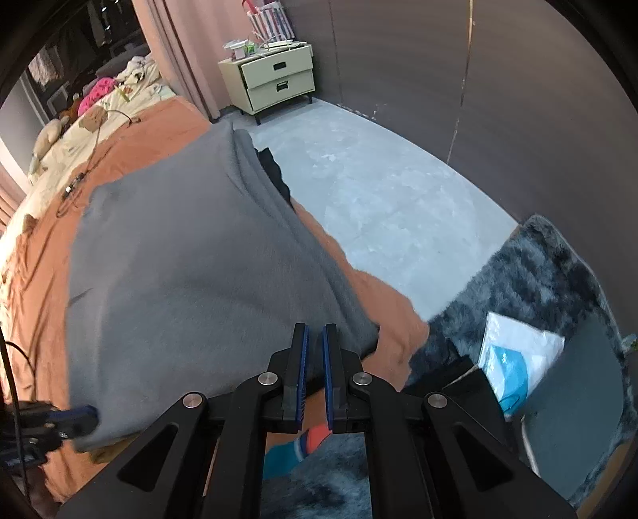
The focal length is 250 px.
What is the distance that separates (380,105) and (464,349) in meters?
1.285

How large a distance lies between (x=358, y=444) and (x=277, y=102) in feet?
5.824

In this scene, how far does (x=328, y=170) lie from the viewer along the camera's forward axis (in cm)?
113.9

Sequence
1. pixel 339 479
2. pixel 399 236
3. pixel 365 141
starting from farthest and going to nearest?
pixel 365 141
pixel 399 236
pixel 339 479

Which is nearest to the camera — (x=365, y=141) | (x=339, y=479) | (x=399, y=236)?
(x=339, y=479)

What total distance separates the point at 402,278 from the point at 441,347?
0.265 meters

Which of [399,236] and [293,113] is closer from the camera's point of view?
[399,236]

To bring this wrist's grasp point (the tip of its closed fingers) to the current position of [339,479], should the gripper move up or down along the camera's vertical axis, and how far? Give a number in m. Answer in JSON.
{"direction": "down", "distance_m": 0.537}

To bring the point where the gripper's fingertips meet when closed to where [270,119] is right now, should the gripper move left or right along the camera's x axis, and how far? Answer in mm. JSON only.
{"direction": "left", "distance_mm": 307}

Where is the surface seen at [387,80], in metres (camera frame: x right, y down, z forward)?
(0.378, -0.973, 1.018)

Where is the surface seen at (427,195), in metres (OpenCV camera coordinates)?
(0.491, -0.314, 1.002)

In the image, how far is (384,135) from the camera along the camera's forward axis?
127.7cm

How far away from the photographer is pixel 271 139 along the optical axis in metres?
1.374

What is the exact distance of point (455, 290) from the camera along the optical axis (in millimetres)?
765

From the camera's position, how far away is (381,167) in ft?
3.670

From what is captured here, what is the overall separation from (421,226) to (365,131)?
0.756m

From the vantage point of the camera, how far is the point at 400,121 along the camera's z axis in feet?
3.778

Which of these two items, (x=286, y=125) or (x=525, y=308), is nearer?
(x=525, y=308)

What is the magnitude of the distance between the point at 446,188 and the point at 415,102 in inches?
18.32

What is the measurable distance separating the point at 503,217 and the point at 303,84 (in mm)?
1407

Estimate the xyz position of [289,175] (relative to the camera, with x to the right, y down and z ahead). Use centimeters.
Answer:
(-11.9, -43.6, 115.1)

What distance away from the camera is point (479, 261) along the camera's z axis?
2.663 feet

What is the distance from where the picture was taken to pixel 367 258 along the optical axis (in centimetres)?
87.0

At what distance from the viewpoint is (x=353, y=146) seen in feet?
4.041

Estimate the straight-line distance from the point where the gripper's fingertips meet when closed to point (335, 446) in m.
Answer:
0.626

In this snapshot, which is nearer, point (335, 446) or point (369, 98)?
point (335, 446)

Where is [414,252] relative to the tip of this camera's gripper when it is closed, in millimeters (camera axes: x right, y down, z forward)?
(354, -89, 731)
